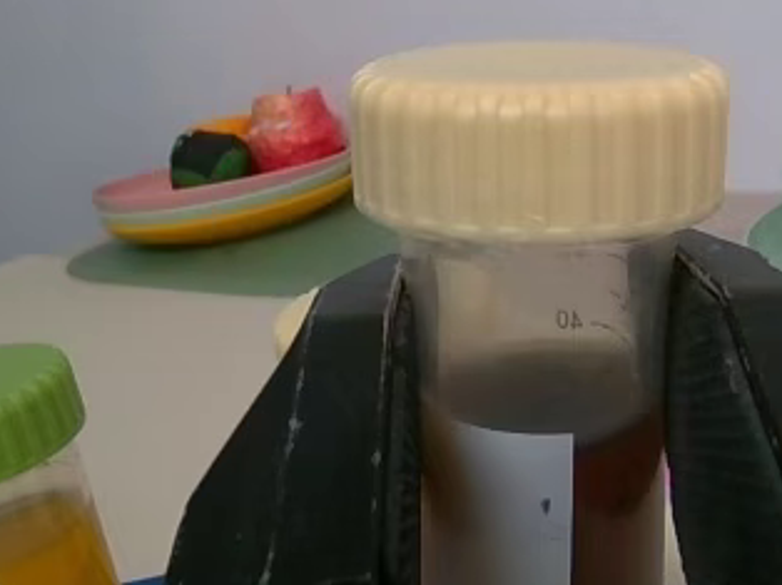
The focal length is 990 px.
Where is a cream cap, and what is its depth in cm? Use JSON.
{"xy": [564, 140], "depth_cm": 7.2}
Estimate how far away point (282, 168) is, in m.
0.711
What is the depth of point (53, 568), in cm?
15.5
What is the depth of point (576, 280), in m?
0.080
